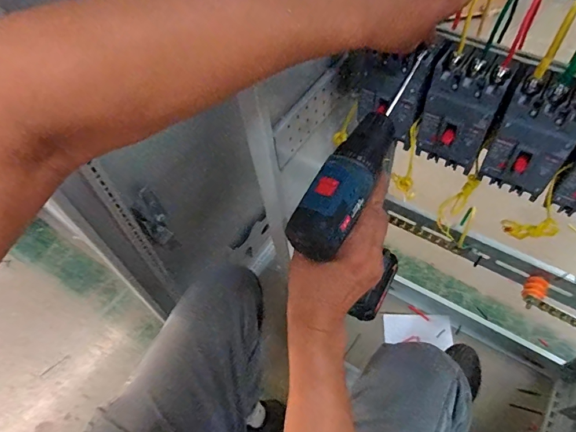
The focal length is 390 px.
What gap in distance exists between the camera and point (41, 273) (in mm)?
1454

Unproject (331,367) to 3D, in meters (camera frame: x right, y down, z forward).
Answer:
(0.042, 0.140, 0.353)

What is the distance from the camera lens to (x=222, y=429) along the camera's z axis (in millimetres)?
556

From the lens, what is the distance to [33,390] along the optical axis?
47.37 inches

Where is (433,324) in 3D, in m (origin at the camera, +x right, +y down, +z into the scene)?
(0.451, 0.334, 1.147)

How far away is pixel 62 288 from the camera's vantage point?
145.0 centimetres

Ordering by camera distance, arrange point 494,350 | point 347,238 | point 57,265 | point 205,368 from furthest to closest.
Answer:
point 57,265 → point 494,350 → point 205,368 → point 347,238

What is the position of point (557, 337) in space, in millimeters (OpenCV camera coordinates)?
(832, 373, 1105)

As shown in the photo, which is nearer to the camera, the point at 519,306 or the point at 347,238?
the point at 347,238

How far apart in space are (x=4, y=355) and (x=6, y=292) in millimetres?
213

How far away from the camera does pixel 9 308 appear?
1.408 m

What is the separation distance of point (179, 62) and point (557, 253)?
158.7 centimetres

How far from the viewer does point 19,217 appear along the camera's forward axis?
0.229 m

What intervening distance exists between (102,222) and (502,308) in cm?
116.7

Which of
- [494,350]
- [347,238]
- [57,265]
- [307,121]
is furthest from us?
[57,265]

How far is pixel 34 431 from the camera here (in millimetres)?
1134

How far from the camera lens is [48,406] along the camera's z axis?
117.1 cm

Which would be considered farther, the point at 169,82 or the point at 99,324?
the point at 99,324

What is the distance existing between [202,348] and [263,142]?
0.337 metres

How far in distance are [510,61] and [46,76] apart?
1.320 ft

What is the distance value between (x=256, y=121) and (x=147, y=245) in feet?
0.985

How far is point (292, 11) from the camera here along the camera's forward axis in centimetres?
27.9

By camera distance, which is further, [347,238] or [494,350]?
[494,350]
